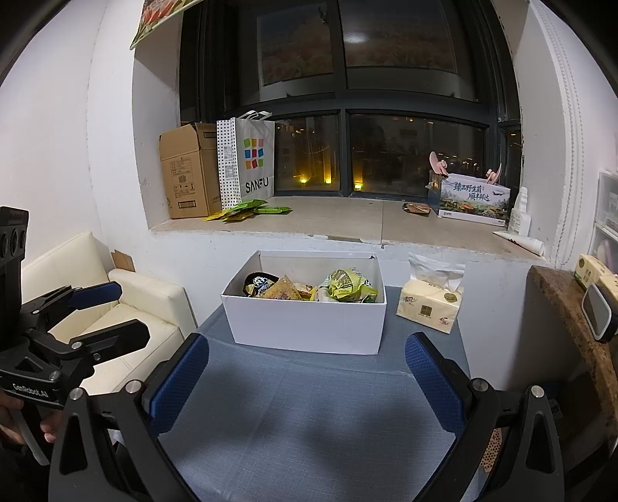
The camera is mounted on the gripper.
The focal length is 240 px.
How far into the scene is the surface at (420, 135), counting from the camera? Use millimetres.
Its depth is about 848 millimetres.
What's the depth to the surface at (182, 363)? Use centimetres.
8.4 centimetres or so.
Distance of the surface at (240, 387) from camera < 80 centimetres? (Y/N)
Y
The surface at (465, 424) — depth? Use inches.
Roughly 2.0 inches.
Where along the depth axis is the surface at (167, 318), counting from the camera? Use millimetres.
Roughly 899 millimetres from the viewpoint.
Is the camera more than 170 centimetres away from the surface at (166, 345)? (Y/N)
N
